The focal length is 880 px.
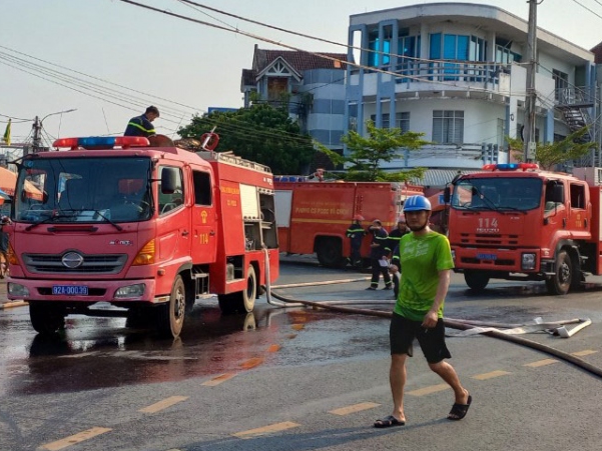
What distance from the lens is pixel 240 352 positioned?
10753 mm

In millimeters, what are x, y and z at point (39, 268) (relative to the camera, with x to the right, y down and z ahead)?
(-3279, 539, 10995)

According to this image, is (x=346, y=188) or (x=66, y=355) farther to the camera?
(x=346, y=188)

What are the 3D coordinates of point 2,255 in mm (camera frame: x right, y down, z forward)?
(-8303, 834, 24355)

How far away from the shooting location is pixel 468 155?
137 ft

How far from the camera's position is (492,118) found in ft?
142

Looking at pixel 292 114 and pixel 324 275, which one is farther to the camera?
pixel 292 114

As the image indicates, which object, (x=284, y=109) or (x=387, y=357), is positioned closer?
(x=387, y=357)

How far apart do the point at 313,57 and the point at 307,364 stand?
47.5 m

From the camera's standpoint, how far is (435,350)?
7.05 m

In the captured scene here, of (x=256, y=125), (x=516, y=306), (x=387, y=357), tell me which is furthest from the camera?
(x=256, y=125)

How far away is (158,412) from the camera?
7297 millimetres

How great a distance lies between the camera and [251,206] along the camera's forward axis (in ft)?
50.5

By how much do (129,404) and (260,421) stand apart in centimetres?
130

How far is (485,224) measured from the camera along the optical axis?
60.8 feet

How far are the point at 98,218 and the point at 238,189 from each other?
156 inches

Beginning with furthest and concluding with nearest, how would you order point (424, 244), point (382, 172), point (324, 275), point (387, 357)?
point (382, 172), point (324, 275), point (387, 357), point (424, 244)

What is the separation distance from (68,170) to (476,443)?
22.5 ft

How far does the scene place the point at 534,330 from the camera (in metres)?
12.5

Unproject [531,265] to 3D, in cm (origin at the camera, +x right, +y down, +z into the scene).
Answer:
(465, 80, 1789)

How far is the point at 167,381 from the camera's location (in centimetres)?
870

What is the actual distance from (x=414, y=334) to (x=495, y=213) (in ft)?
38.8

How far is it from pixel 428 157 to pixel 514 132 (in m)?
5.06
